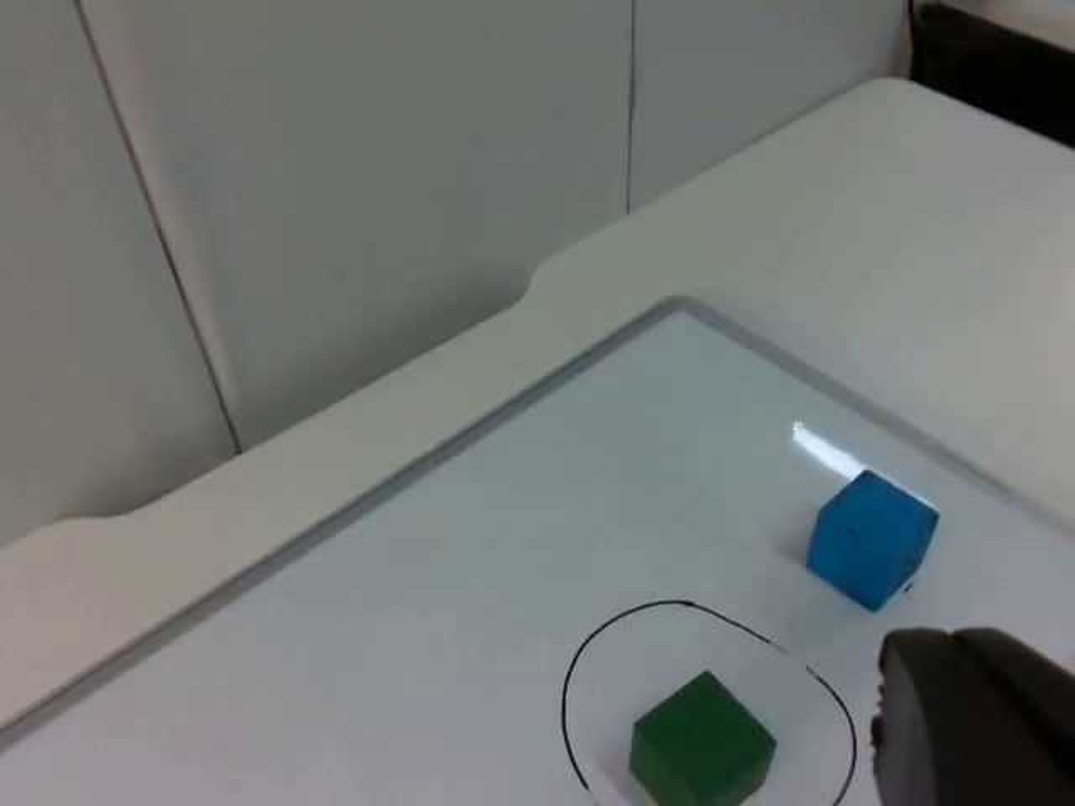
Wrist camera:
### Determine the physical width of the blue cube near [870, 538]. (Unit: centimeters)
Roughly 6.3 cm.

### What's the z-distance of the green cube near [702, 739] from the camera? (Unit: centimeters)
The depth is 49.1 cm.

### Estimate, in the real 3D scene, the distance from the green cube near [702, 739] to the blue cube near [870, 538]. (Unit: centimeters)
It's about 16.0 cm.

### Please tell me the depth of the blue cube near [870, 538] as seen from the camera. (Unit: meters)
About 0.575 m from the camera.

